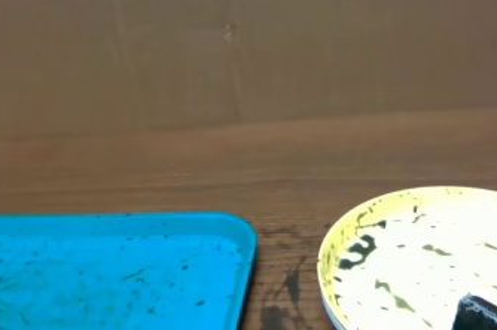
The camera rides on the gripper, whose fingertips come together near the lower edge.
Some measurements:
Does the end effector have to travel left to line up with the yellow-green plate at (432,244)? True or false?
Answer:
False.
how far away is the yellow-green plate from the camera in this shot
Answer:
About 35.4 cm.
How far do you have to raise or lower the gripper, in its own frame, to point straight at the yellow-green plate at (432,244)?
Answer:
Down: 14.3 cm.
